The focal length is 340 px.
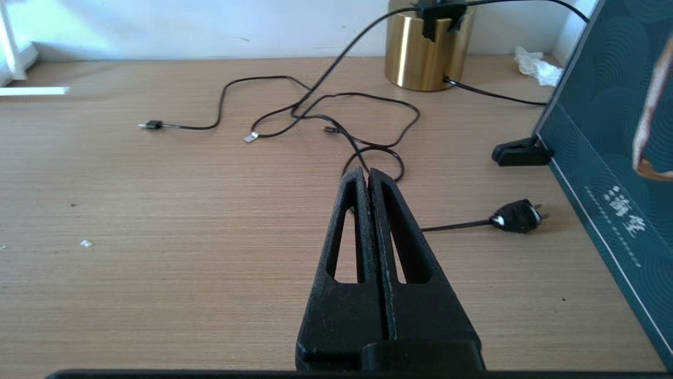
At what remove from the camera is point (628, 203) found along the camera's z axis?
0.298 meters

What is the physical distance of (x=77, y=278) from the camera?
1.034ft

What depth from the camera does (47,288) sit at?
30.9cm

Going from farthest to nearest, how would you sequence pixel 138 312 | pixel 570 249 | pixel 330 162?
pixel 330 162 > pixel 570 249 > pixel 138 312

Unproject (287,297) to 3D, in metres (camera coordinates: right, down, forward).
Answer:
(-0.045, 0.094, 0.299)

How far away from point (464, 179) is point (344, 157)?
144mm

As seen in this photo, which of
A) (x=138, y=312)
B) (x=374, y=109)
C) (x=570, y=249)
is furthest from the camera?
(x=374, y=109)

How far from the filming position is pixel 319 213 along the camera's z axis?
14.27 inches

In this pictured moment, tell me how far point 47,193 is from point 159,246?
173 millimetres

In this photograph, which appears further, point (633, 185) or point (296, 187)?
point (296, 187)

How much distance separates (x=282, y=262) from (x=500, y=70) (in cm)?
47.4

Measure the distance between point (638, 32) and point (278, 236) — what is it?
364 mm

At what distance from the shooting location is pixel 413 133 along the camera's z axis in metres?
0.452

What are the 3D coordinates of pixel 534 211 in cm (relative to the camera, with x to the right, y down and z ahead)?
(20.3, 2.1, 35.0)

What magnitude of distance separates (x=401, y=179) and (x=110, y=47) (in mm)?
562

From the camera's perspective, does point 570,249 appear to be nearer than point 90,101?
Yes

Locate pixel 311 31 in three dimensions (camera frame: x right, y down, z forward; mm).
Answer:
(-45, -267, 571)

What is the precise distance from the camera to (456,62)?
0.490m

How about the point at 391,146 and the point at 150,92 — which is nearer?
the point at 391,146

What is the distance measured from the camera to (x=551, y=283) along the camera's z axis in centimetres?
30.9

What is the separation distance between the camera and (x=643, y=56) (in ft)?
0.919

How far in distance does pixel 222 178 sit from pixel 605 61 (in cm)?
41.3

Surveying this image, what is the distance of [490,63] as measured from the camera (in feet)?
1.873
